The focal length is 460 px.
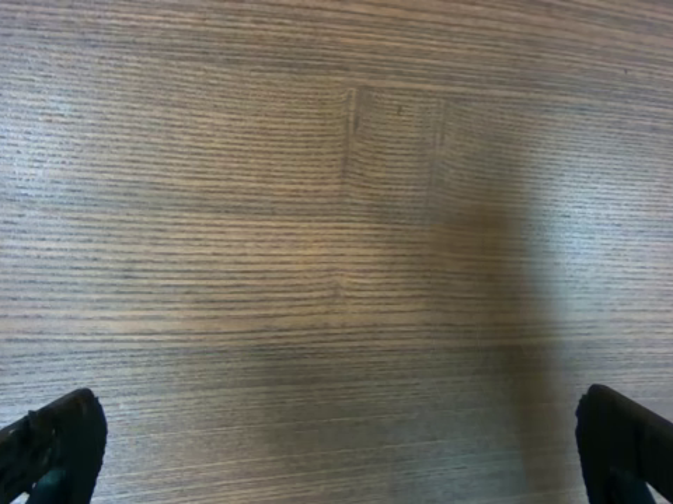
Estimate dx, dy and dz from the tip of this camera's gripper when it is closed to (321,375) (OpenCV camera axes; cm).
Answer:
(-0.6, 1.7, 9.0)

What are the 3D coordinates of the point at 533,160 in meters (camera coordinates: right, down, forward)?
(0.084, -0.039, 0.192)

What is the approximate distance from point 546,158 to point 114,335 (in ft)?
0.611

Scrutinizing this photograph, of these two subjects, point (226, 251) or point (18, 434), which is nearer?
point (18, 434)

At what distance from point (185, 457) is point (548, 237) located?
0.178 meters

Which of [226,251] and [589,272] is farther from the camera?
[589,272]

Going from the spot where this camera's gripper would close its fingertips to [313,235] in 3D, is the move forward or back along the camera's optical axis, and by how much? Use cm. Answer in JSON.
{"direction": "forward", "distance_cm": 8.0}

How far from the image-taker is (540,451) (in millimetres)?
219

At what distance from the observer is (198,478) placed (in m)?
0.180

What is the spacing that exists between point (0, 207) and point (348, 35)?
0.133 meters

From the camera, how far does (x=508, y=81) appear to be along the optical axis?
18.4 cm

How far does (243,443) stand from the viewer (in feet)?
0.597

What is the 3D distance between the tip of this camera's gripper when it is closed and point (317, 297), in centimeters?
8.6

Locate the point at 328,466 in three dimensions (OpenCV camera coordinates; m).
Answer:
(-0.003, 0.092, 0.193)

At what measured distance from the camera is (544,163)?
0.194 metres

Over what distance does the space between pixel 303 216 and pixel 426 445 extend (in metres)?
0.118

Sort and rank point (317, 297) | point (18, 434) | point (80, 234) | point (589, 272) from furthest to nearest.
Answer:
point (589, 272) > point (317, 297) > point (80, 234) > point (18, 434)

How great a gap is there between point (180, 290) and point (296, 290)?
4.3cm

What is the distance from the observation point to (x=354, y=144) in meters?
0.173

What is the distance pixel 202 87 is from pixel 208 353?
97mm

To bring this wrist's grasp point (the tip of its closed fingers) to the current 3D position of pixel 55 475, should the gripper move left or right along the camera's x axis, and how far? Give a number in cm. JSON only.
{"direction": "left", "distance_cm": 4.8}

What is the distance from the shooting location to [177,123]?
15.8 centimetres

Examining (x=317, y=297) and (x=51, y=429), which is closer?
(x=51, y=429)

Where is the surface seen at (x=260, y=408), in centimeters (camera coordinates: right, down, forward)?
(-3.0, 6.2, 18.1)

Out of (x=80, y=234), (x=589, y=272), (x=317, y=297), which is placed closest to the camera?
(x=80, y=234)

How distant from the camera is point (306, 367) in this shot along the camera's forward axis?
18.3 centimetres

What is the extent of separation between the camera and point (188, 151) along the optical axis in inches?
6.29
